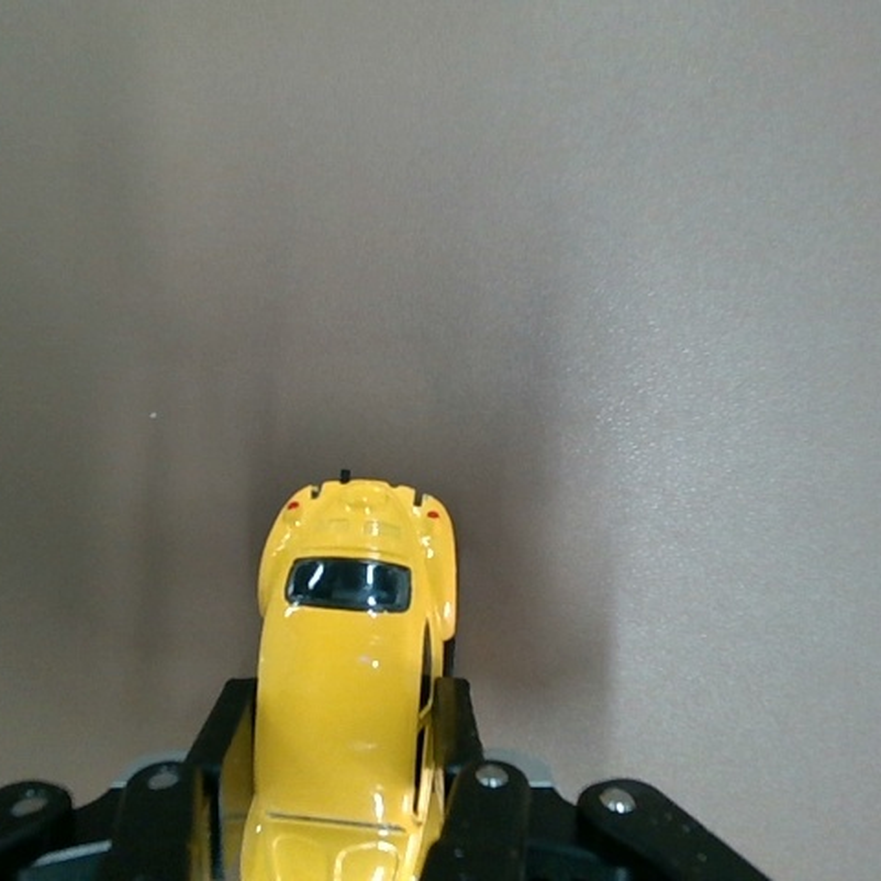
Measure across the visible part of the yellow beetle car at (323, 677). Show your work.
Physical size ≈ 3.5 cm
Edge pixels: (259, 674), (432, 684)
Size in pixels = √((432 − 259)² + (684 − 674)²) = 173 px
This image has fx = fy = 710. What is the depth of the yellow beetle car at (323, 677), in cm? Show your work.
Distance = focal length × physical size / size in pixels = 710 × 3.5 / 173 = 14.4 cm
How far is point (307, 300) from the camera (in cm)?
17.6
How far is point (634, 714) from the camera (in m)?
0.166
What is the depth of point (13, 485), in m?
0.189
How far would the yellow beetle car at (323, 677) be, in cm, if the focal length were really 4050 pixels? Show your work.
Distance = focal length × physical size / size in pixels = 4050 × 3.5 / 173 = 81.9 cm
